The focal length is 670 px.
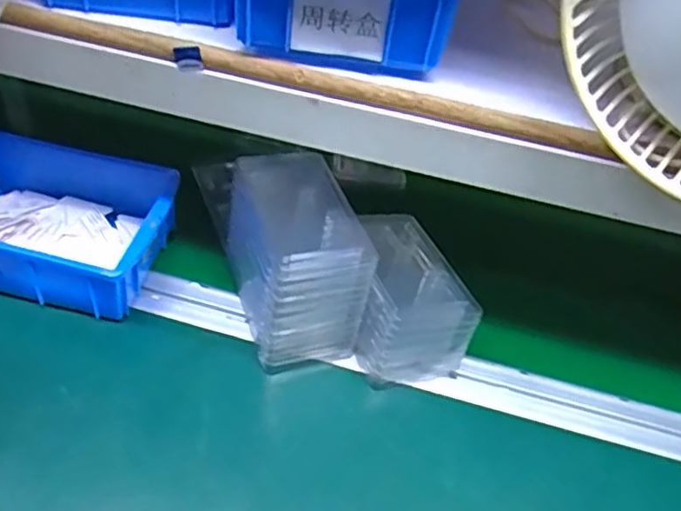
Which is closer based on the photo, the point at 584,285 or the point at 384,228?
the point at 384,228

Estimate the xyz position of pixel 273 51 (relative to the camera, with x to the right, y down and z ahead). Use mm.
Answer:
(-39, -119, 388)

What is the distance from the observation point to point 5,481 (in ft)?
1.46

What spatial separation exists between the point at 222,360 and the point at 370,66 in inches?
10.00

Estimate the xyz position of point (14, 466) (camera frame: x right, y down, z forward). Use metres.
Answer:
(-0.226, 0.146, 0.450)

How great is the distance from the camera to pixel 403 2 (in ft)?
1.17

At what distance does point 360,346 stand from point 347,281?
75mm

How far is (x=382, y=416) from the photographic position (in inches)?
19.85

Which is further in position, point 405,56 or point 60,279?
point 60,279

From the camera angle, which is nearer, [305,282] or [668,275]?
[305,282]

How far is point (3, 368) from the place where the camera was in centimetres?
49.2

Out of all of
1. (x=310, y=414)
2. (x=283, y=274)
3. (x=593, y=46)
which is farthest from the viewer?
(x=310, y=414)

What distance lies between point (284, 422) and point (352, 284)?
0.11m

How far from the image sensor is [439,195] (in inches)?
26.88

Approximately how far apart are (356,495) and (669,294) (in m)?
0.39

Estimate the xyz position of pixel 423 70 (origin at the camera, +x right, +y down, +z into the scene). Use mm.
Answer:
(48, -106, 389)

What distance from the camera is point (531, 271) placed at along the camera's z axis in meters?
0.70

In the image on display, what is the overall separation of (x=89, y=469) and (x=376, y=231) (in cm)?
28.5

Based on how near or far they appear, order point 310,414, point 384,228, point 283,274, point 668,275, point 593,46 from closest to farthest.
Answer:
point 593,46 < point 283,274 < point 310,414 < point 384,228 < point 668,275

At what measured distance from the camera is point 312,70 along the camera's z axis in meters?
0.39

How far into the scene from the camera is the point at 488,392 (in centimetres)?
53.3

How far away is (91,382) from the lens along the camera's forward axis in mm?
489

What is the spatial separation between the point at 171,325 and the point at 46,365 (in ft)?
0.33
